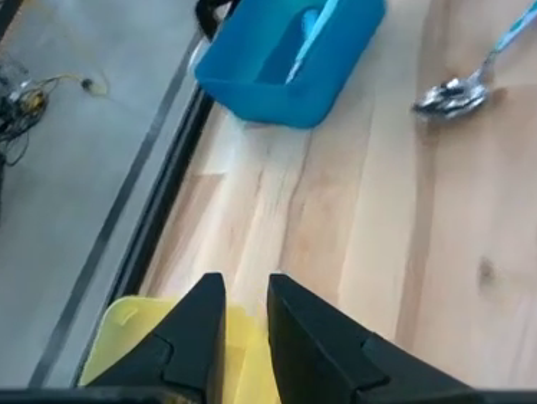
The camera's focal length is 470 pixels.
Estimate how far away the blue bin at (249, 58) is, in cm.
44.9
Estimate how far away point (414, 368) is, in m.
0.063
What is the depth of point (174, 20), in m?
2.454
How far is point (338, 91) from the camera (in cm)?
42.5
